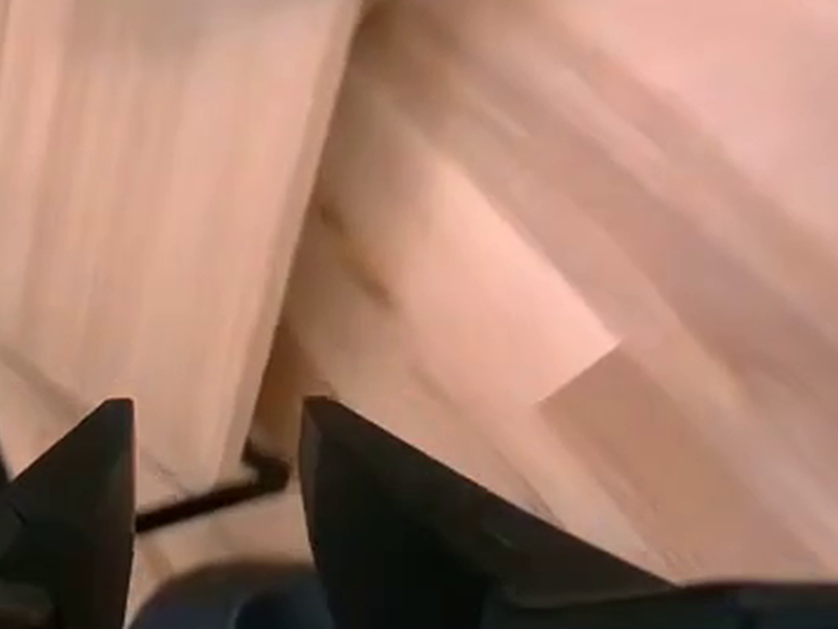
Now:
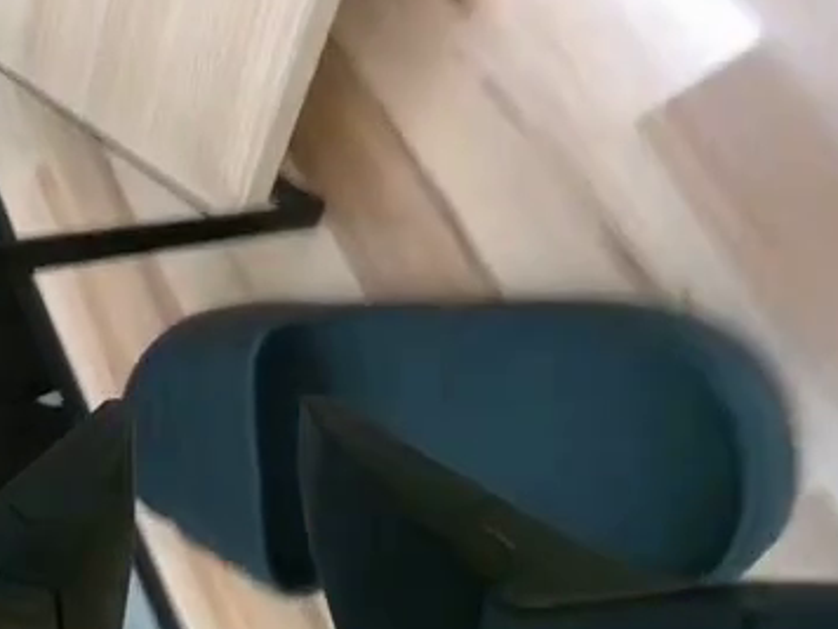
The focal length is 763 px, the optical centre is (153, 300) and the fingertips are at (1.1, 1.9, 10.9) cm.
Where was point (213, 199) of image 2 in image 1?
[188, 480]
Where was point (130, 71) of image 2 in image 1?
[111, 359]
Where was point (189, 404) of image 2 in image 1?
out of view
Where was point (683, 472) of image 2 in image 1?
out of view
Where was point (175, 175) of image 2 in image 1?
[156, 455]
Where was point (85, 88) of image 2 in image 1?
[72, 363]
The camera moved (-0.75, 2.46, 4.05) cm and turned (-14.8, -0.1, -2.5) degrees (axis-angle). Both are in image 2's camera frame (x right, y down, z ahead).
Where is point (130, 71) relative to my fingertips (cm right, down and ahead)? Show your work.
In image 1: (111, 359)
Lens distortion: small
Corrected for the turn = (111, 359) rotated by (14.8, 0.1, 2.5) degrees = (114, 158)
Disparity in y = 158 - 71 = 87 px
Pixels from centre = 158 - 300 = -142 px
Depth = (focal length · move down - pixels from centre · move ahead) / disparity = (763 · 2.46 - (-142) · 4.05) / 87 = (1876.98 - (-575.1)) / 87 = 2452.08 / 87 = 28.2 cm
Right of the camera = (x - centre x) · depth / focal length = (130 - 153) · 28.2 / 763 = -0.9 cm
Down from the camera = (y - centre y) · depth / focal length = (71 - 300) · 28.2 / 763 = -8.5 cm
Offset = (right, down, depth) - fingertips = (-0.9, -8.5, 28.2) - (1.1, 1.9, 10.9) = (-2.0, -10.4, 17.3) cm
Between the fingers? no
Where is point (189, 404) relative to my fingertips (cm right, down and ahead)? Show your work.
In image 1: out of view, so can't triangulate
Estimated depth ≈ 28.6 cm
Right of the camera = (x - centre x) · depth / focal length = (189 - 153) · 28.6 / 763 = 1.3 cm
Down from the camera = (y - centre y) · depth / focal length = (404 - 300) · 28.6 / 763 = 3.9 cm
Offset = (right, down, depth) - fingertips = (1.3, 3.9, 28.6) - (1.1, 1.9, 10.9) = (0.2, 2.0, 17.7) cm
Between the fingers? no
